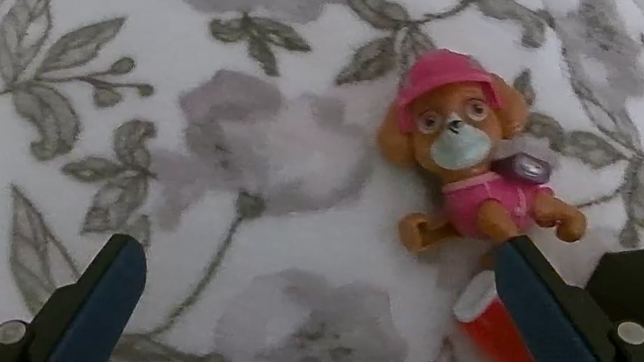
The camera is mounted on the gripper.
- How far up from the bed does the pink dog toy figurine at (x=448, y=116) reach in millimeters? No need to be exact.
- 34mm.
